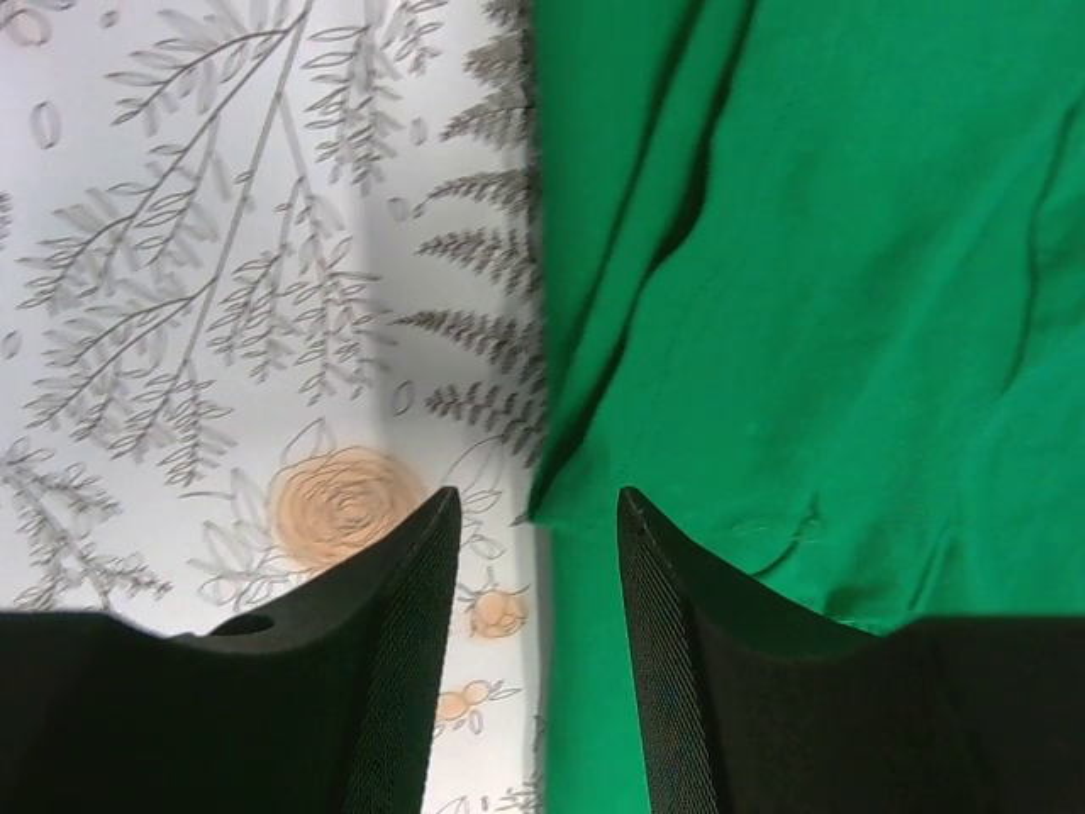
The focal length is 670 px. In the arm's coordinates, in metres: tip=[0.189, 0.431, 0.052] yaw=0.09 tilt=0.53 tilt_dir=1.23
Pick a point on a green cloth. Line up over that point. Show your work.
Green cloth: pixel (816, 202)
Going straight down, the gripper lands at: (509, 440)
Gap right in the picture ≈ 0.069 m
Gap up in the picture ≈ 0.061 m
Picture right, in the arm's axes = (cos(yaw), sin(yaw)) = (cos(0.09), sin(0.09)) = (0.996, 0.090)
Picture up, in the arm's axes = (-sin(yaw), cos(yaw)) = (-0.090, 0.996)
Move = gap right × picture right + gap up × picture up = 0.069 × (0.996, 0.090) + 0.061 × (-0.090, 0.996) = (0.063, 0.067) m
Target = tip + move = (0.189, 0.431) + (0.063, 0.067) = (0.252, 0.498) m
Length of the move = √(0.063² + 0.067²) = 0.092 m
Lined up before the move (within 0.02 m)? 0.092 ≥ 0.02, so no
